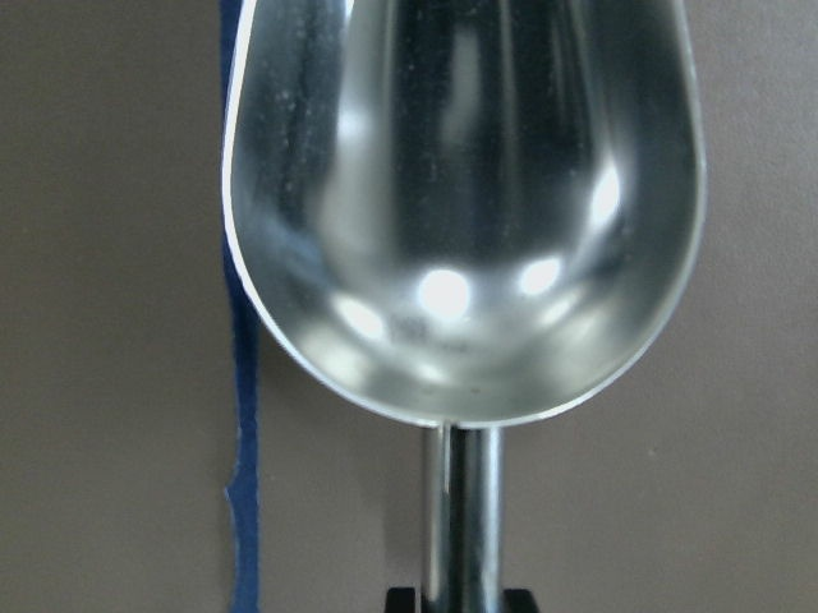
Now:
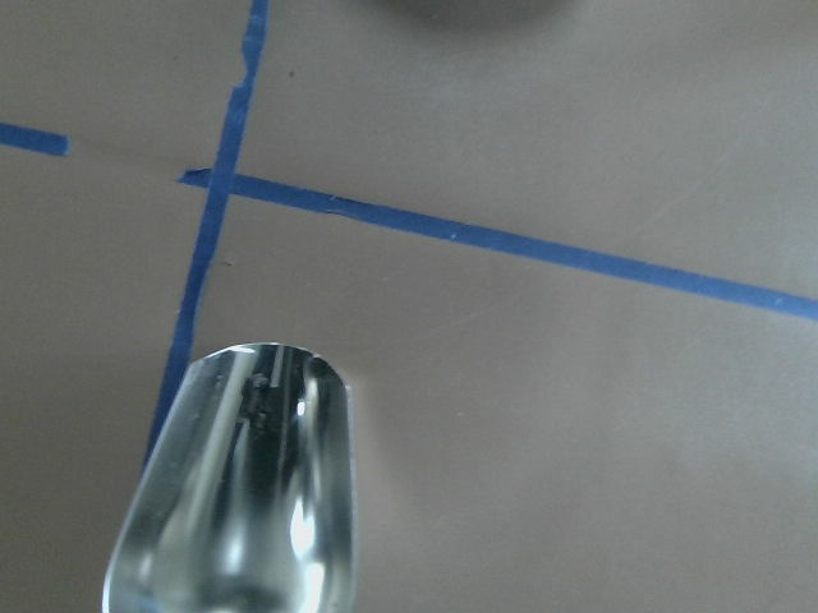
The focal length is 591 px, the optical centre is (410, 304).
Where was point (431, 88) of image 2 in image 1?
out of view
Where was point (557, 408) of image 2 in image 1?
out of view
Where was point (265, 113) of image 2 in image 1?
out of view
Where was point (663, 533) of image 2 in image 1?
out of view
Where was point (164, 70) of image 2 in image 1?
out of view
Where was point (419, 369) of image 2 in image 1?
out of view
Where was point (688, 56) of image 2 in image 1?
out of view
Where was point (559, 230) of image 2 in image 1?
out of view
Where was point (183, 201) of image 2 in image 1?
out of view
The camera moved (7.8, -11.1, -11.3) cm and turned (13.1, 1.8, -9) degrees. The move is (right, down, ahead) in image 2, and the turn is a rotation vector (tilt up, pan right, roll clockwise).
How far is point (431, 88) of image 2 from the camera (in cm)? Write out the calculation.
In image 1: out of view, so can't triangulate
Estimated depth ≈ 29.0 cm
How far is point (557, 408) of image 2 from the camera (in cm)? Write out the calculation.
In image 1: out of view, so can't triangulate
Estimated depth ≈ 29.3 cm
